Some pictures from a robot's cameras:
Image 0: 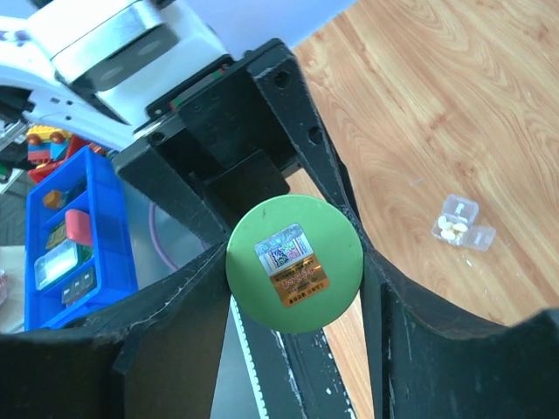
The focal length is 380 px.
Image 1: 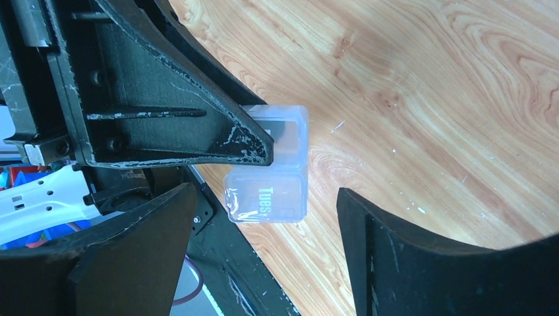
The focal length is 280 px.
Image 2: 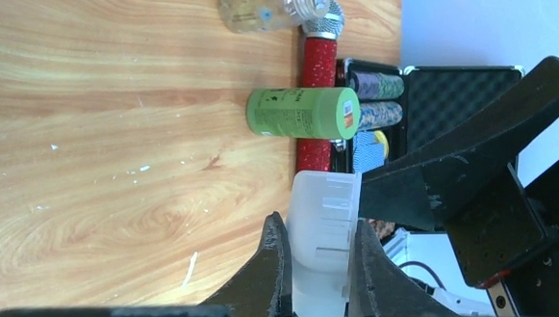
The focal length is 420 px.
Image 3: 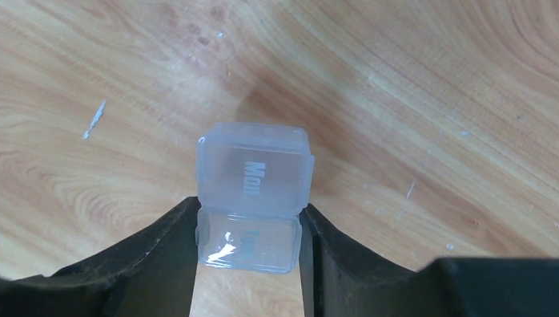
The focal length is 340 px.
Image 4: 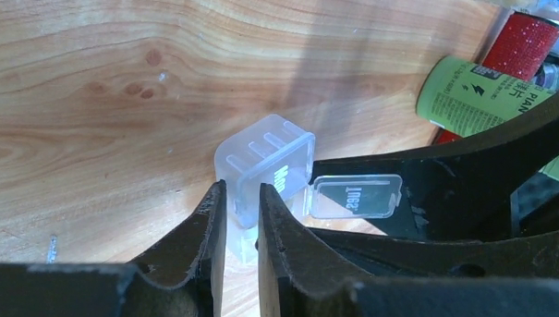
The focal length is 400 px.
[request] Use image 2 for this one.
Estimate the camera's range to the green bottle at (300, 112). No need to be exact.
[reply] roughly 0.40 meters
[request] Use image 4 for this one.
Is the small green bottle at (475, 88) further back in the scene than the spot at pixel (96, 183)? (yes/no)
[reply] yes
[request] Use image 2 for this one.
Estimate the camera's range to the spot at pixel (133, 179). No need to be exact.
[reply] roughly 0.34 meters
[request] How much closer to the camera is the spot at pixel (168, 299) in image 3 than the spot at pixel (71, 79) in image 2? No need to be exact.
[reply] 0.20 meters
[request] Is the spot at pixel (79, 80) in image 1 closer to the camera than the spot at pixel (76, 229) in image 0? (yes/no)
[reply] yes
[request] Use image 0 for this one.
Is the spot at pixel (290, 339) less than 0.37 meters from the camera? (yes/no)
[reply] no
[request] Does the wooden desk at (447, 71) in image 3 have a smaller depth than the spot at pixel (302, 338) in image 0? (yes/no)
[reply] yes
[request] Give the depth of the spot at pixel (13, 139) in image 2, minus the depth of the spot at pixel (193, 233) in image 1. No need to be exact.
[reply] -0.19 meters
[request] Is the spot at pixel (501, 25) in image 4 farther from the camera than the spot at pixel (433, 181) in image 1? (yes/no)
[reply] yes
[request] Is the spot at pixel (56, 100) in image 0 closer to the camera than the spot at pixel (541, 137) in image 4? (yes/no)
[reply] no
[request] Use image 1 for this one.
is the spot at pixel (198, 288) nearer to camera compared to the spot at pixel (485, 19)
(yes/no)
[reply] no
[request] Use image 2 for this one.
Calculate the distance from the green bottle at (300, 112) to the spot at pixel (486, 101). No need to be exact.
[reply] roughly 0.46 meters
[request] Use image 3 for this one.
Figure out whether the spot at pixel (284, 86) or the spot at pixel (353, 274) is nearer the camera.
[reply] the spot at pixel (353, 274)
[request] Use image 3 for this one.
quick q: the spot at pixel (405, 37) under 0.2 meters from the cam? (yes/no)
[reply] yes
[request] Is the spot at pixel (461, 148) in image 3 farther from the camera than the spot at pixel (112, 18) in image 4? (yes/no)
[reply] yes
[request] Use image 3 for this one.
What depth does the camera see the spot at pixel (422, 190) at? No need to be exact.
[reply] roughly 0.15 meters
